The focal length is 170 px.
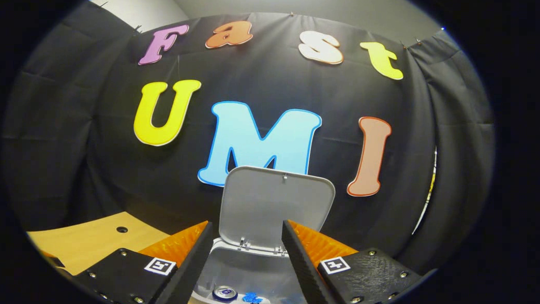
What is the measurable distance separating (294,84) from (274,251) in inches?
20.60

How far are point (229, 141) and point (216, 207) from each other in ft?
0.805

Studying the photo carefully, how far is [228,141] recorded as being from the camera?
1.554ft

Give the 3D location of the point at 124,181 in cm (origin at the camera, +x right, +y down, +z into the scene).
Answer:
(-63.8, 15.4, 51.1)

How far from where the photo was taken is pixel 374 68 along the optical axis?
48.5cm

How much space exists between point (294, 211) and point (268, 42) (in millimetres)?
654

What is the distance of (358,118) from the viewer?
1.547 ft

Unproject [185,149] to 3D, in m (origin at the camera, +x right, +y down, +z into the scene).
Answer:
(-0.276, -0.008, 0.494)

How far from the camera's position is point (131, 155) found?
0.505 meters

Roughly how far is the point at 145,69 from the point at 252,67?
54.4cm

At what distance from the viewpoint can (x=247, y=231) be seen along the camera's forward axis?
0.271 metres

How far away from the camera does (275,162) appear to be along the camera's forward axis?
46.0cm

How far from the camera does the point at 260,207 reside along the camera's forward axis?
0.262 m

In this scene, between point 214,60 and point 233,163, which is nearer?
point 233,163

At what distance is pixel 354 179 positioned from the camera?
471 mm

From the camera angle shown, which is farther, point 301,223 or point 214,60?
point 214,60

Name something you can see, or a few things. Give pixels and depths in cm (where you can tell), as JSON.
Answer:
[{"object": "bin", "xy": [245, 277]}, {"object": "pop can", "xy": [225, 293]}, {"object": "table", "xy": [90, 241]}, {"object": "lid", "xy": [271, 204], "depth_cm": 26.1}]

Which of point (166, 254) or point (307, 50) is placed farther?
point (307, 50)
